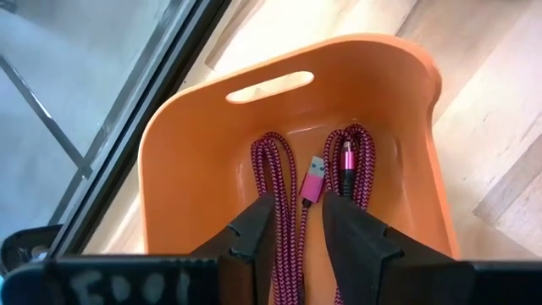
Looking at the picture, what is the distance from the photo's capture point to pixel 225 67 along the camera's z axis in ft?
0.772

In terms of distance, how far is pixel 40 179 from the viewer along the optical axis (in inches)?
65.56

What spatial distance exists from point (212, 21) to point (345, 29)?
119mm

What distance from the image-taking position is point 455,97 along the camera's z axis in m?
0.167

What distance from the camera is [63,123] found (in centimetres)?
165.6

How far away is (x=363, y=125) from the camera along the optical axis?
18.2 centimetres

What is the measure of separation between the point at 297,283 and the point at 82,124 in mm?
1817

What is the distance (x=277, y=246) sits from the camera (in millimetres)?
189

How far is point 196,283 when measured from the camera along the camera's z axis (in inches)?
1.40

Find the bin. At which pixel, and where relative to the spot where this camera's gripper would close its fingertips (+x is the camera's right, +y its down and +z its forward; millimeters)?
[373,68], offset (36, -60, 16)

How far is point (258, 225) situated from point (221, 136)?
12.5 cm

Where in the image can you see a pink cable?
(288, 191)

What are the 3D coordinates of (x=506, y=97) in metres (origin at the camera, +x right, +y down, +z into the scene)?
(0.135, -0.034, 0.157)

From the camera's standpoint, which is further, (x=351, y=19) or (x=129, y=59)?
(x=129, y=59)

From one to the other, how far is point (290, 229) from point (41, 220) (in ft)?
6.625

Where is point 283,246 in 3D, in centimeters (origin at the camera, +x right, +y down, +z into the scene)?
(0.7, 6.1, 18.9)

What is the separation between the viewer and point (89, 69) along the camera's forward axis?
1611 millimetres

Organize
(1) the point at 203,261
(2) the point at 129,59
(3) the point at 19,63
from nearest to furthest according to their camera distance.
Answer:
(1) the point at 203,261
(2) the point at 129,59
(3) the point at 19,63
